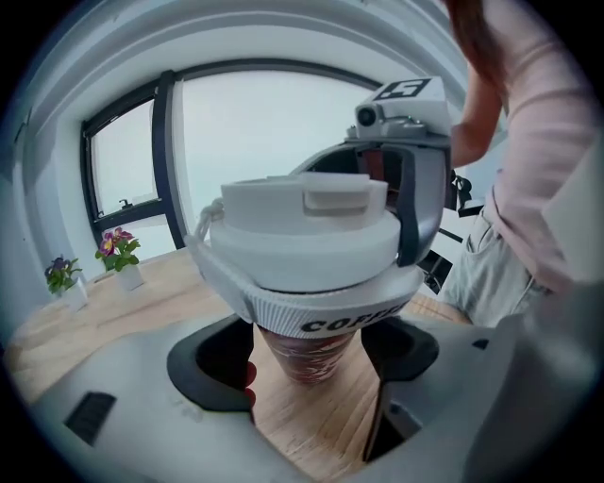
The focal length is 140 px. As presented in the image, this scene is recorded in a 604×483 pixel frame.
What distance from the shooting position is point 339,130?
2.857ft

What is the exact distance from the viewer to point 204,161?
0.723 m

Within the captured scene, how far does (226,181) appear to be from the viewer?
2.657 feet

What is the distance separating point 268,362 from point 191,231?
1.050 m

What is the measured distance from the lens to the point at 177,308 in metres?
0.194

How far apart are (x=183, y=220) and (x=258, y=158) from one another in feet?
2.092

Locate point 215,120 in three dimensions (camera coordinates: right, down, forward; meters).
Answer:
(-0.551, -0.742, 0.641)

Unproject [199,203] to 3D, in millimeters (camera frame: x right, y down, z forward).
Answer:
(-698, -242, 808)

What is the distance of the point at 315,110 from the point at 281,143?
13.60 inches

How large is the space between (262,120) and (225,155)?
0.325m

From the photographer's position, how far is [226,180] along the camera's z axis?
810mm

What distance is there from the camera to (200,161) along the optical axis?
71.5 cm

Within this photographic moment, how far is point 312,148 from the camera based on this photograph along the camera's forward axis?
88.0cm

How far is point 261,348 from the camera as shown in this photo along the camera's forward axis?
0.158 metres

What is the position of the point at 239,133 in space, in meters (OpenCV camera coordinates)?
(-0.406, -0.662, 0.720)

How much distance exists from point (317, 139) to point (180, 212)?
1038 mm

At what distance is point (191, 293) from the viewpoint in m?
0.232

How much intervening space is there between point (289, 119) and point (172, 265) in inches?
39.69

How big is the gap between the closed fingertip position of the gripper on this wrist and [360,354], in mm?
119
